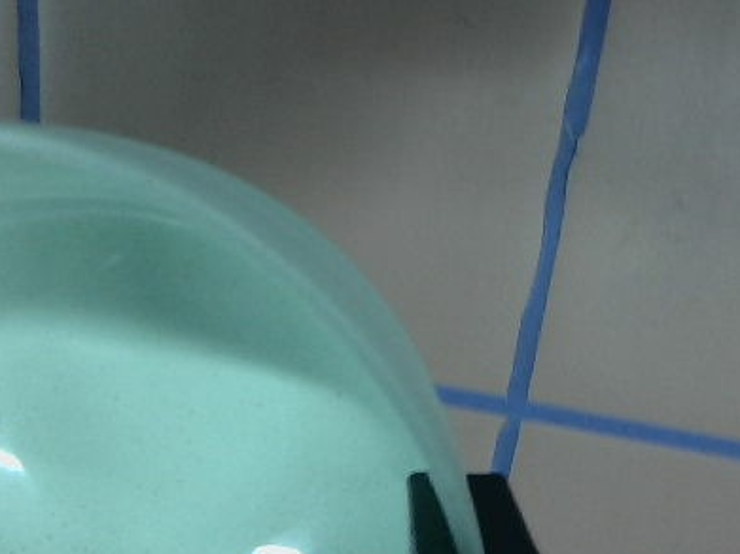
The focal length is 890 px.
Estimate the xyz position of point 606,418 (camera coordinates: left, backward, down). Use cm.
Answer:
(-11.4, -43.1, 6.8)

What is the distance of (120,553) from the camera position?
0.656ft

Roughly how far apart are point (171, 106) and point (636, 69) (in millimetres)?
201

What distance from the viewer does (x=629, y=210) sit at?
15.16 inches

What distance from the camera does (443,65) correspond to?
36.8 centimetres

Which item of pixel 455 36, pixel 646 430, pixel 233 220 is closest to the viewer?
pixel 233 220

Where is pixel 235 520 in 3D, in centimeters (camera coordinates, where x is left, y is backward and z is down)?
(2.9, -20.0, 5.3)

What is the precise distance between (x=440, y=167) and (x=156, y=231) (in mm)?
217

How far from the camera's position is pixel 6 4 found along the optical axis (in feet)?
1.24

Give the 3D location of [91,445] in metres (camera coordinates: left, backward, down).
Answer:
(0.061, -0.200, 0.037)

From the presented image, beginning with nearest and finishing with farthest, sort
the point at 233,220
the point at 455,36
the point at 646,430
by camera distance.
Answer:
the point at 233,220
the point at 455,36
the point at 646,430

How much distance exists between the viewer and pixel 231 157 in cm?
39.7

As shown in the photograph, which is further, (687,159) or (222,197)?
(687,159)

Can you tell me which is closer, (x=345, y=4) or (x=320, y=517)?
(x=320, y=517)

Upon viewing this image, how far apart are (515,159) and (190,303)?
22.2 centimetres

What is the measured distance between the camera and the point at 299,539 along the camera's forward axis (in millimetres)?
197

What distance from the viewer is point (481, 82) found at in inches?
14.54

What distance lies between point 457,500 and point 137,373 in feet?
0.29

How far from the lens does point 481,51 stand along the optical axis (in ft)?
1.19

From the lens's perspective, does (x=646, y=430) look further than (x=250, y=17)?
Yes

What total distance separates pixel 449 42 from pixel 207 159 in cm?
12.0

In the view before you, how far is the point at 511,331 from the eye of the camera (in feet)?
1.37
